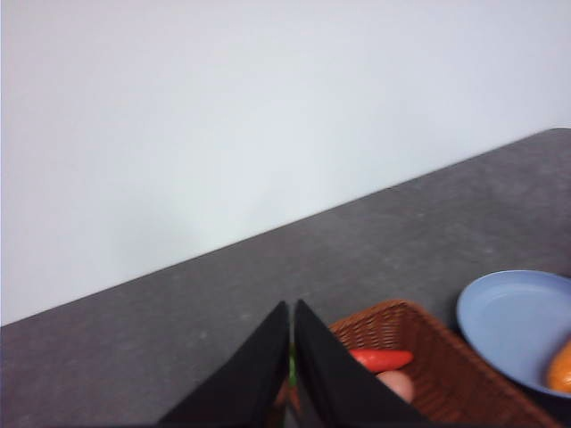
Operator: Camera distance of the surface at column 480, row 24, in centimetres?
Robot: 83.9 centimetres, roughly.
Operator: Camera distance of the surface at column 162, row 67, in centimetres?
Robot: 62.8 centimetres, roughly.
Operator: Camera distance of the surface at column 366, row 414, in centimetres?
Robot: 6.8 centimetres, roughly.
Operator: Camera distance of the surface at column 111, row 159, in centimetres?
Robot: 65.2 centimetres, roughly.
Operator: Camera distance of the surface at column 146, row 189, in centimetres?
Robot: 69.7 centimetres, roughly.
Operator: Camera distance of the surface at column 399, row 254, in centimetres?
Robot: 71.9 centimetres, roughly.
